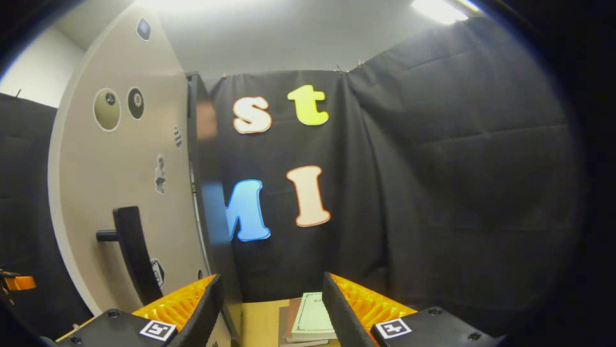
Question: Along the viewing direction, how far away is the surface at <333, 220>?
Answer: 66.3 centimeters

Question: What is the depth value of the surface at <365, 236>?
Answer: 65.2 centimeters

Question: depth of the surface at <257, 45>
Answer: 78.5 centimeters

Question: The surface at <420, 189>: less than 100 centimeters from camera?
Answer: Yes

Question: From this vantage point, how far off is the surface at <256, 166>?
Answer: 64.5 centimeters

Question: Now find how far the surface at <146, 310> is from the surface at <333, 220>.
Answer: 63.8 centimeters

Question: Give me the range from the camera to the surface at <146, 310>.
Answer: 5.6 centimeters

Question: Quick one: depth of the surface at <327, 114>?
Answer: 72.7 centimeters

